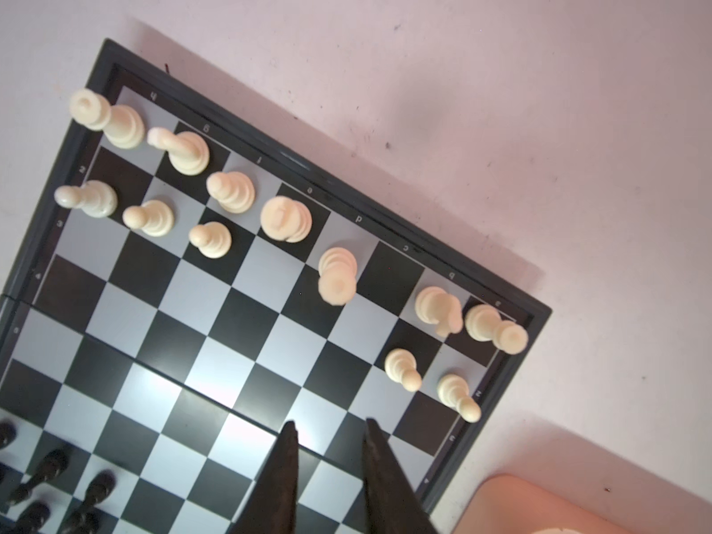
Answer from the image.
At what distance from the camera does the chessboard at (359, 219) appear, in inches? 5.9 inches from the camera.
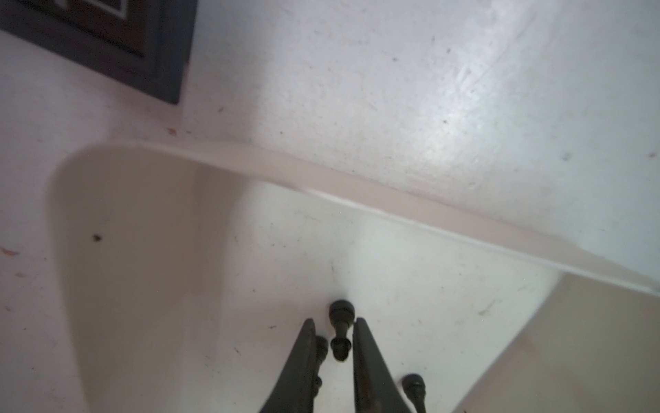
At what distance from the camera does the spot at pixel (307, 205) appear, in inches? 3.6 inches from the camera.
